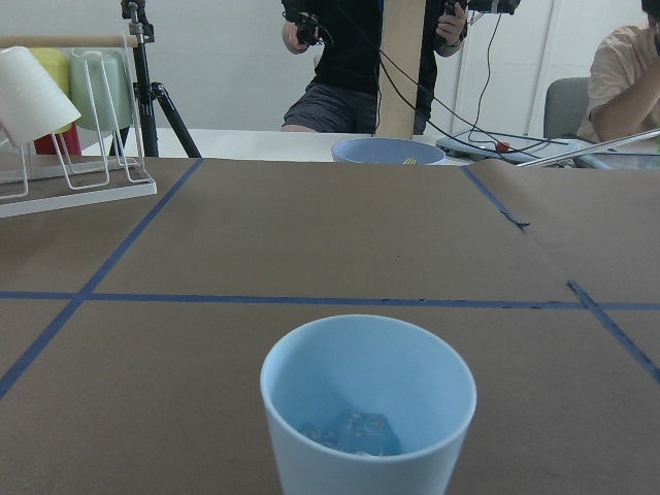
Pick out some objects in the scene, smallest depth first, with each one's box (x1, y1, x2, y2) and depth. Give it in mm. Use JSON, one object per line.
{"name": "light blue cup", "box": [261, 315, 476, 495], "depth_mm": 209}
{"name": "white cup", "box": [0, 46, 80, 147], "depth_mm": 479}
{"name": "yellow cup", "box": [30, 47, 71, 134], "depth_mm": 519}
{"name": "white cup rack", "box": [0, 68, 157, 218], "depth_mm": 578}
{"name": "black tripod", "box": [121, 0, 201, 158], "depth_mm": 827}
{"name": "light blue cup", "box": [331, 137, 446, 165], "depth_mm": 893}
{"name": "gray chair", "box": [543, 77, 589, 138], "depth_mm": 1731}

